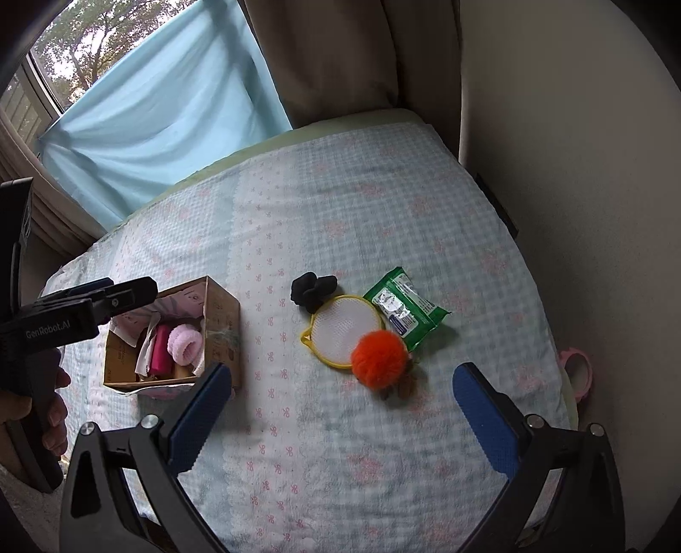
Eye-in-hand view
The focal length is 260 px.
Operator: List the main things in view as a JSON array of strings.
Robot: ["open cardboard box", "magenta roll", "fluffy pink ring", "black fabric item", "round yellow-rimmed mesh item", "orange fluffy ball", "green packet", "checked bedspread", "light blue curtain", "brown curtains", "window", "gripper", "hand"]
Operator: Say the depth of the checked bedspread at (341, 213). Don't use digits.
Robot: Forty-nine centimetres
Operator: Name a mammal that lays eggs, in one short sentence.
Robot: The echidna is a mammal that lays eggs.
Operator: How much distance separates the camera from the pink scrunchie at (185, 343)? Don't use digits.
Robot: Forty centimetres
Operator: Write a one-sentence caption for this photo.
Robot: A gripper hovers over a checked bedspread with a few small items and an open box on it.
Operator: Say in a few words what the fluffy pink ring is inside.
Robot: The open cardboard box
